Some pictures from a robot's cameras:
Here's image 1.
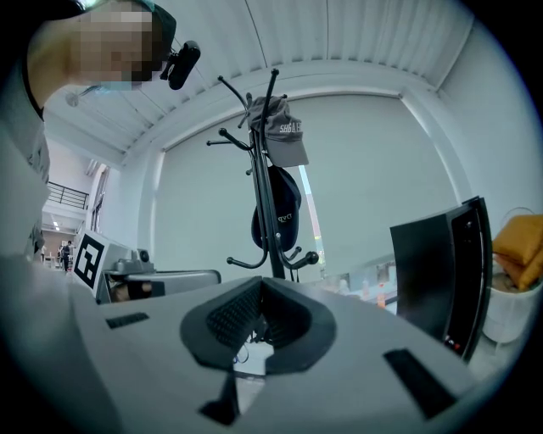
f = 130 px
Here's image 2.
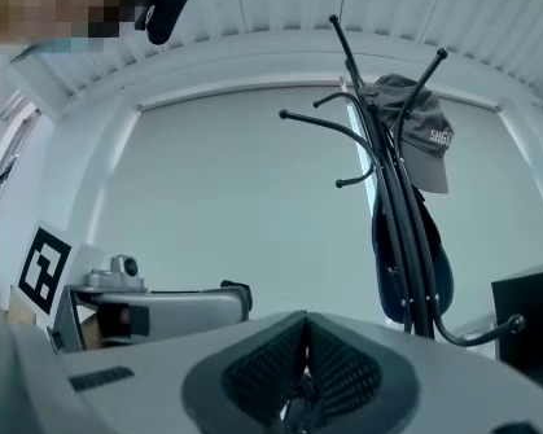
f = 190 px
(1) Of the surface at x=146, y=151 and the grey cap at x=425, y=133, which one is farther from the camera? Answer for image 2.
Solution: surface at x=146, y=151
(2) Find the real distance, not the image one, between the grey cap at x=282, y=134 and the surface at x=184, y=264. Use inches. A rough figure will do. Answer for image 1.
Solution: 52
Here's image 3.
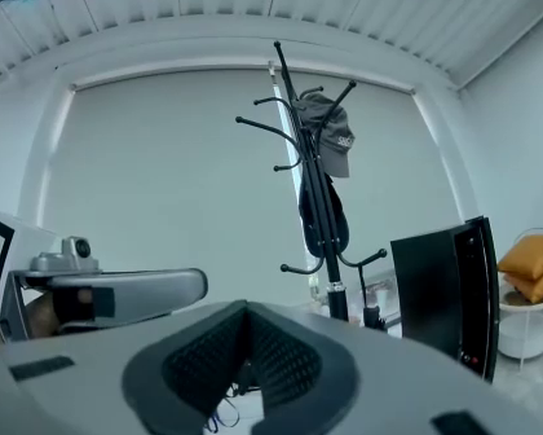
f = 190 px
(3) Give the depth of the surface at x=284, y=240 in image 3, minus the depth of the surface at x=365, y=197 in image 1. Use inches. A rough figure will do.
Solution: 13
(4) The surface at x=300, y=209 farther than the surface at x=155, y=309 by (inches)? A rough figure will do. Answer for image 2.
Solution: 34
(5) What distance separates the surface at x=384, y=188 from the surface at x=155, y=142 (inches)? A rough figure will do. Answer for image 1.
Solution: 111
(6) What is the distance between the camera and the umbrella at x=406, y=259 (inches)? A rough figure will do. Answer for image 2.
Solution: 10
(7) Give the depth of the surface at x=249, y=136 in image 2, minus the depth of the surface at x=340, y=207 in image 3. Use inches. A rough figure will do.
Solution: 25
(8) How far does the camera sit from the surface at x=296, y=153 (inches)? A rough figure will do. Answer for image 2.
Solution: 43
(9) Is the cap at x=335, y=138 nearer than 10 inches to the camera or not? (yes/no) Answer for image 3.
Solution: no
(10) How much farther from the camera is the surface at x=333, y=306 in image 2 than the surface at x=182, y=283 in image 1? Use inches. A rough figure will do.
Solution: 27
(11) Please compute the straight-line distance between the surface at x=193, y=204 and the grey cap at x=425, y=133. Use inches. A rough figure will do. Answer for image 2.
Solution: 43
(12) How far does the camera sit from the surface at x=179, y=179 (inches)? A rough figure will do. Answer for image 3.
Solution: 42
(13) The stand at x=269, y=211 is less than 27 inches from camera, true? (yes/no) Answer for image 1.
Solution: yes
